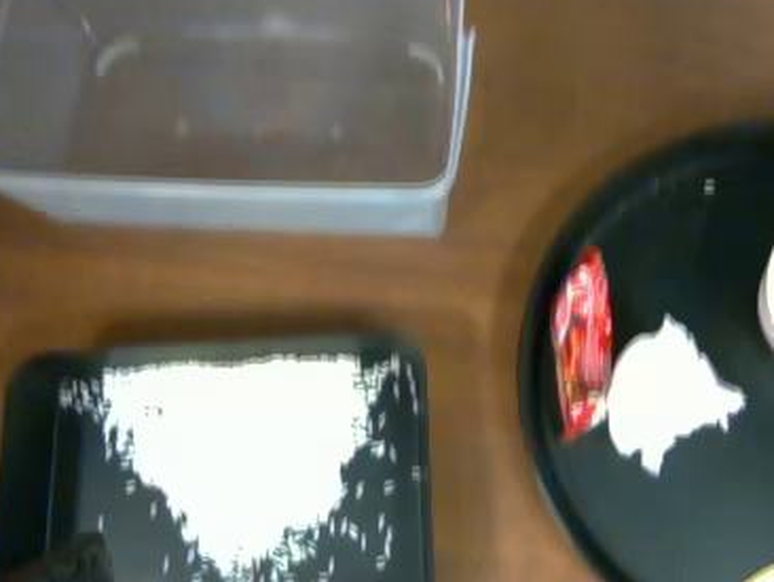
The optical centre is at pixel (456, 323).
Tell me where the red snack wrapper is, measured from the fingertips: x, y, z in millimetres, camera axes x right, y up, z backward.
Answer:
(81, 40, -338)
